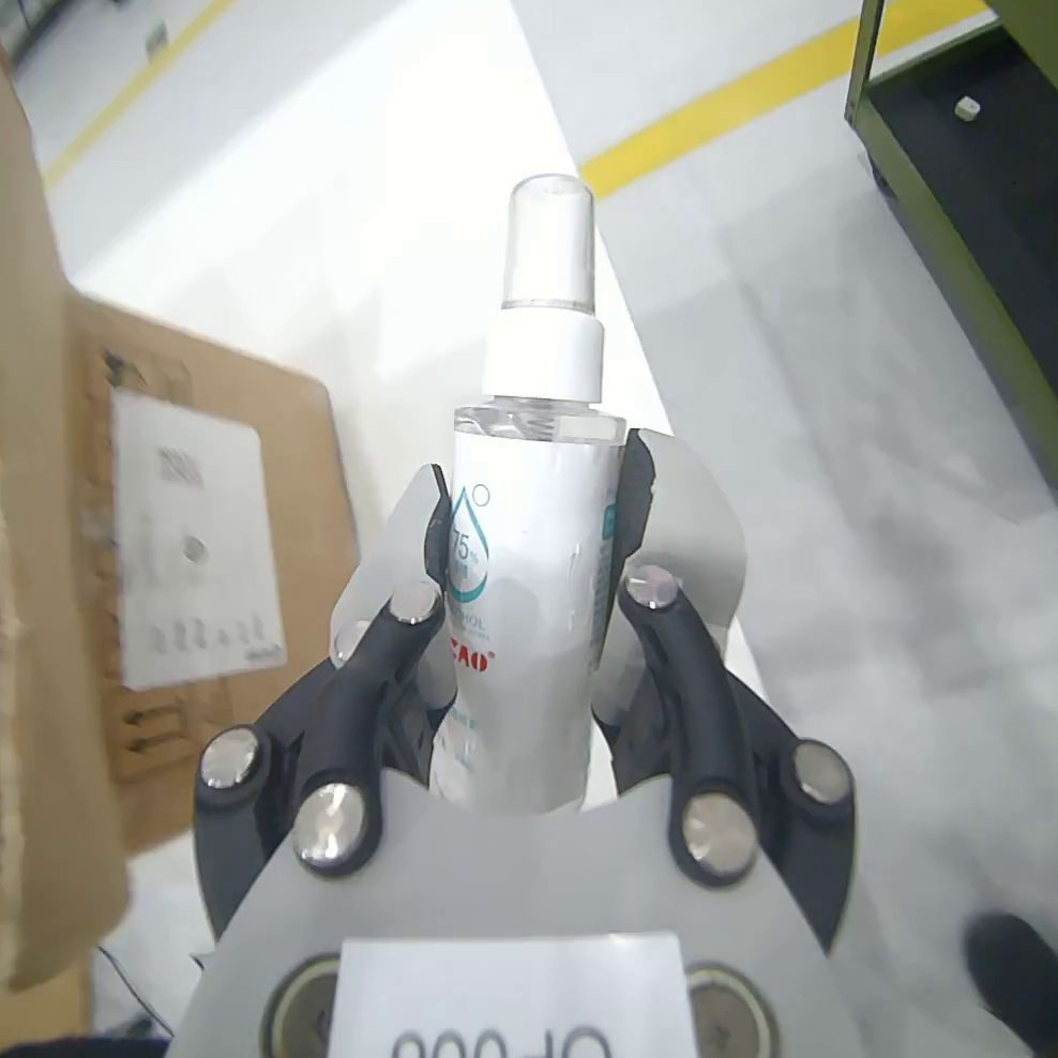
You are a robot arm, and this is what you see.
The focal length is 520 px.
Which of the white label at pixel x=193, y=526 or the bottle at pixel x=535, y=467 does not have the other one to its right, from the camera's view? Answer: the bottle
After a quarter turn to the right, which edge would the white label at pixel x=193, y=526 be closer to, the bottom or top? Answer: top
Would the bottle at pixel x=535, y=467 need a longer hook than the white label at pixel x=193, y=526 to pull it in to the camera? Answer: no
